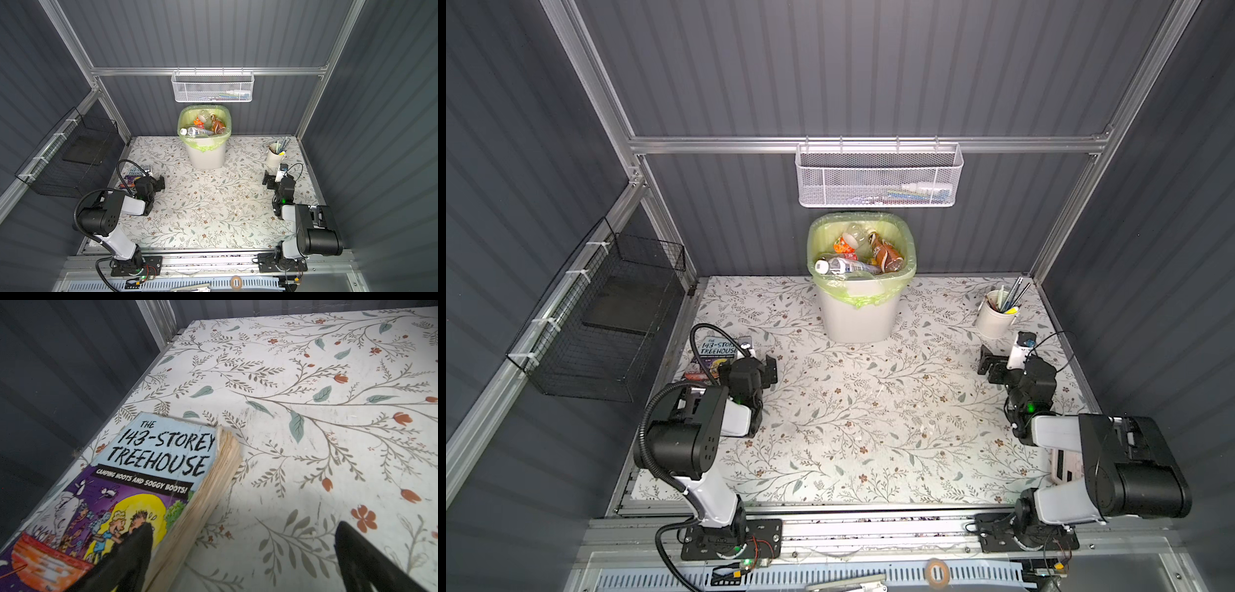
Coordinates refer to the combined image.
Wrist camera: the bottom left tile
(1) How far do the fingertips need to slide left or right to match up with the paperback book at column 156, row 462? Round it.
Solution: Left 0.07 m
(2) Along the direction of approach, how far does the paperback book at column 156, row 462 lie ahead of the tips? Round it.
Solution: Approximately 0.07 m
